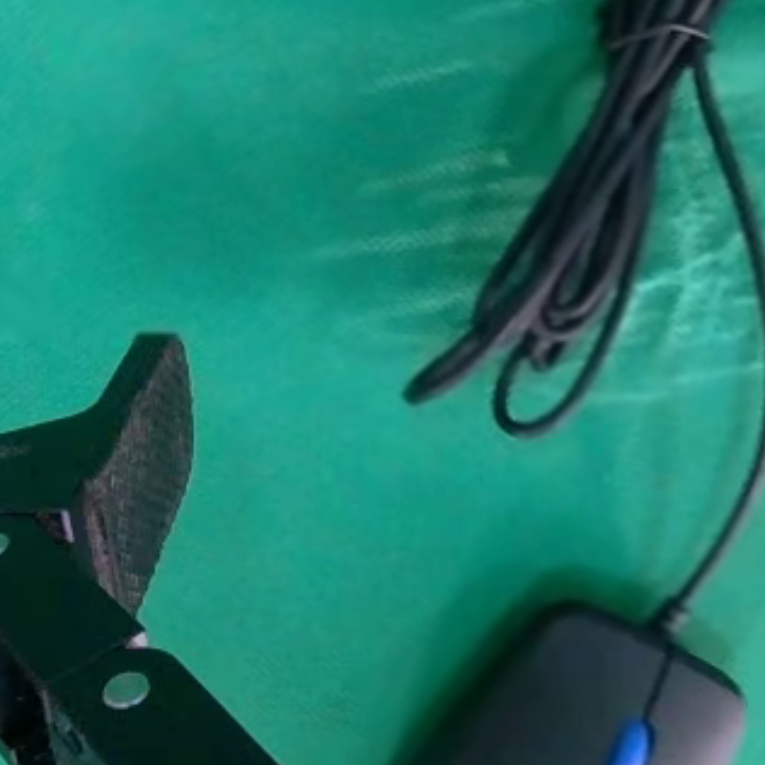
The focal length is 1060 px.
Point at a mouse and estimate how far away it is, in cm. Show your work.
Pixel: (596, 715)
Opposite edges: (461, 706), (742, 697)
Span in the image = sqrt((742 - 461)^2 + (706 - 697)^2) = 281 px
Real span: about 5.9 cm
Depth = focal length * real span / span in the image = 1060 * 5.9 / 281 = 22.3 cm
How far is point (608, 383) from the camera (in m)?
0.206
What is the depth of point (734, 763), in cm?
23.3
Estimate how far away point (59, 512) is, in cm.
10.5
